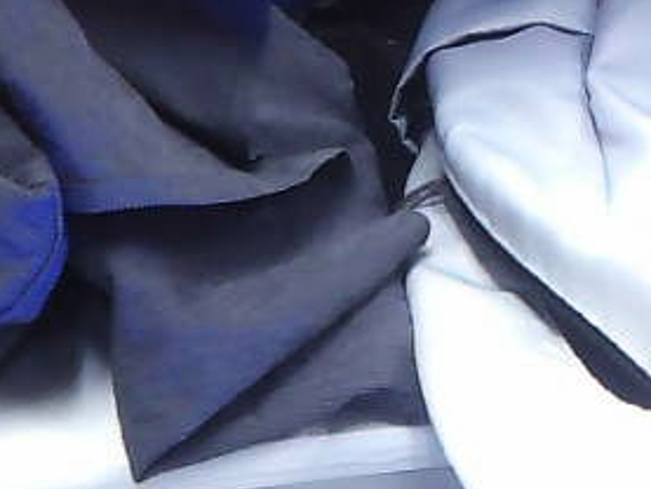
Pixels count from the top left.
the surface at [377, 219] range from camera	381 millimeters
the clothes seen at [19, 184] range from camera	296 millimeters
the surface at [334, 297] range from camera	314 millimeters
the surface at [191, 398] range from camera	303 millimeters
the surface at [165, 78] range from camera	359 millimeters
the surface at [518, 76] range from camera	408 millimeters
